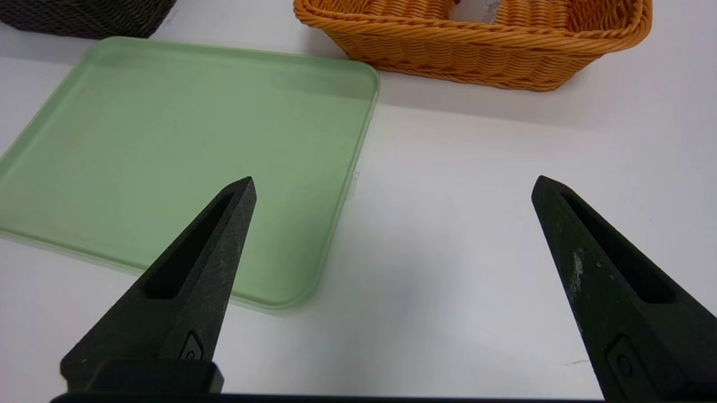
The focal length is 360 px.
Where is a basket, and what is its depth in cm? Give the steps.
Location: (524, 52)
Edges: (339, 45), (634, 45)
Span in the image = 634 − 339 = 295 px
True span ≈ 25.1 cm
Depth = focal length × true span ÷ span in the image = 360 × 25.1 ÷ 295 = 30.6 cm
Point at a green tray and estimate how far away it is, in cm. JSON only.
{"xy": [170, 118], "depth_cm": 40.1}
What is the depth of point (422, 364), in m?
0.265
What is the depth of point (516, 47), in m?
0.297
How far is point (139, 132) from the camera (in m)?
0.396
